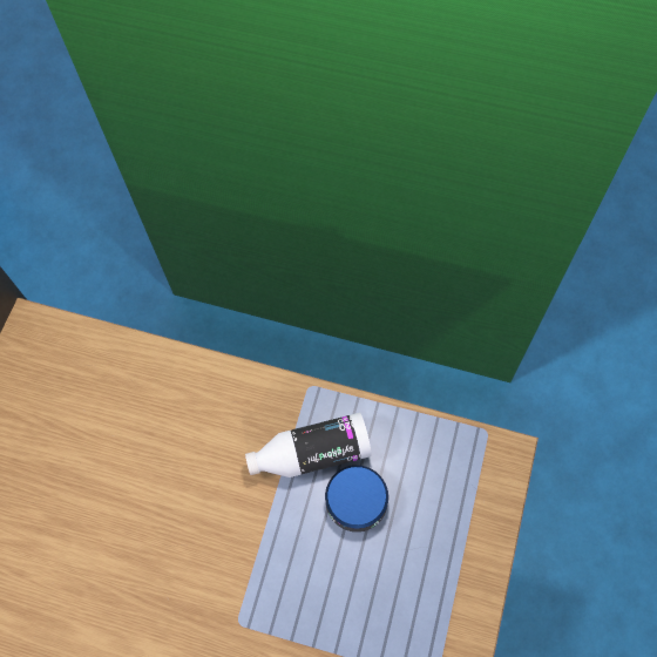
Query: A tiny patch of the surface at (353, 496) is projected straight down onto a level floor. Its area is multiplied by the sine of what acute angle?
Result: About 90 deg.
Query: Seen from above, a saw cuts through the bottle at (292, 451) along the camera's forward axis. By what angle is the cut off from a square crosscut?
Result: About 15 deg.
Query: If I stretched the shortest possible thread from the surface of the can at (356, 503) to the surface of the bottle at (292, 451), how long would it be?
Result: About 6 mm.
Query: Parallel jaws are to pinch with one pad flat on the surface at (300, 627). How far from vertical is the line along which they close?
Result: About 0 deg.
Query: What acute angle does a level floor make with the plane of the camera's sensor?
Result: About 24 deg.
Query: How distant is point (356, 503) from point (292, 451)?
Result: About 109 mm.
